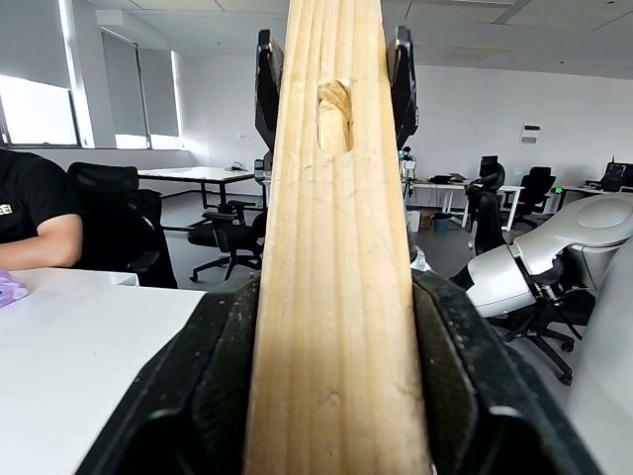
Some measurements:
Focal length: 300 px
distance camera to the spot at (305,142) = 0.092 m.
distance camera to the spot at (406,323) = 0.072 m.
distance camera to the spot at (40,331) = 0.556 m.
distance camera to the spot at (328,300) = 0.075 m.
